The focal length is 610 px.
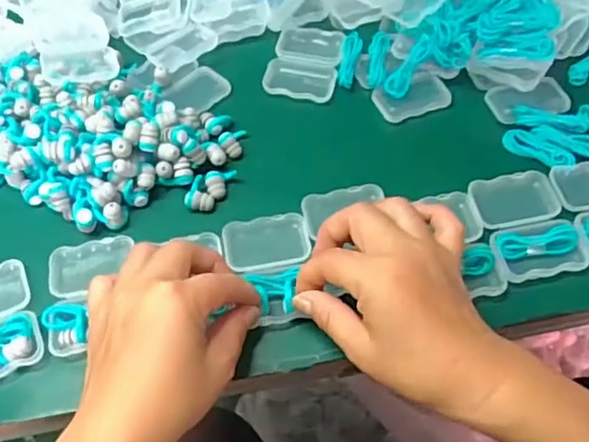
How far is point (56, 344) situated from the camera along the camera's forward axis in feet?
1.178

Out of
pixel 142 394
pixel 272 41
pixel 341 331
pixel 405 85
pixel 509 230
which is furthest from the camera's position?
pixel 272 41

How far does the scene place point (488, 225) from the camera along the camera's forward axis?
406 mm

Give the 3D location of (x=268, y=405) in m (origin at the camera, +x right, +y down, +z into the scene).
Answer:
(-0.036, 0.259, 0.852)

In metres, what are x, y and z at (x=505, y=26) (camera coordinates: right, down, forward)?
(0.154, -0.142, 0.453)

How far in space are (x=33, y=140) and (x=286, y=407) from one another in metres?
0.557

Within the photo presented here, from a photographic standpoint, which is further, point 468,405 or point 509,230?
point 509,230

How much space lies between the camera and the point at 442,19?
46.8cm

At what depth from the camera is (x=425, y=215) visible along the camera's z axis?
1.221 ft

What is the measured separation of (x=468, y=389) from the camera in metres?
0.297

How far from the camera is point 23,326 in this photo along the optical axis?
1.192 feet

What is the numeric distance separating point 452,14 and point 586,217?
0.182 meters

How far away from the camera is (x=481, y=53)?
1.532 ft

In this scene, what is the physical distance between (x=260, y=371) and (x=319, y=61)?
0.854ft

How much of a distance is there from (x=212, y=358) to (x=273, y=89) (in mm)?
249

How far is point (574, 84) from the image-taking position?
48.6cm

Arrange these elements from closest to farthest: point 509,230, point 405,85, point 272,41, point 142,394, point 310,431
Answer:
point 142,394, point 509,230, point 405,85, point 272,41, point 310,431

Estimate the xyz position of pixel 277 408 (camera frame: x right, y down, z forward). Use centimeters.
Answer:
(-2.4, 26.1, 84.7)

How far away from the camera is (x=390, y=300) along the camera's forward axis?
309 millimetres

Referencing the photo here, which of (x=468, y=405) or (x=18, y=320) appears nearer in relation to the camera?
(x=468, y=405)

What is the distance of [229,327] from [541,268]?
0.662ft

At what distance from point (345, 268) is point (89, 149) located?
0.663 feet

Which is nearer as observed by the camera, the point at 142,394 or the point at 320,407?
the point at 142,394
